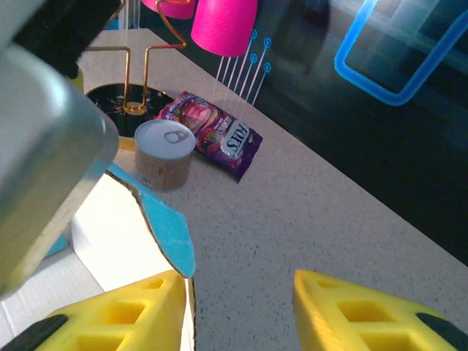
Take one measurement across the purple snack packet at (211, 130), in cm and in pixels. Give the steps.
Physical size ≈ 15.9 cm
Opposite edges: (172, 101), (252, 160)
Size in the image = √((252 − 172)² + (160 − 101)²) = 99 px
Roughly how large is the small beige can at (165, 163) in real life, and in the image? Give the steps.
Physical size ≈ 9.4 cm
Opposite edges: (165, 120), (165, 190)
Size in the image = 190 − 120 = 70 px
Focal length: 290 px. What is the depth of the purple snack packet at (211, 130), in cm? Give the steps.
Depth = focal length × physical size / size in the image = 290 × 15.9 / 99 = 46.6 cm
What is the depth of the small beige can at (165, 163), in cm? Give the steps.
Depth = focal length × physical size / size in the image = 290 × 9.4 / 70 = 38.9 cm
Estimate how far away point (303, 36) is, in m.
0.484
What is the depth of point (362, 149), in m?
0.493
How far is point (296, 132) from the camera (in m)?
0.563
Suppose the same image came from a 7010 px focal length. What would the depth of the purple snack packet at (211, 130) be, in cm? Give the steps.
Depth = focal length × physical size / size in the image = 7010 × 15.9 / 99 = 1125.8 cm
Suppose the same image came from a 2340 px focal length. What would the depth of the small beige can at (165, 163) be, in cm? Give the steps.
Depth = focal length × physical size / size in the image = 2340 × 9.4 / 70 = 314.2 cm
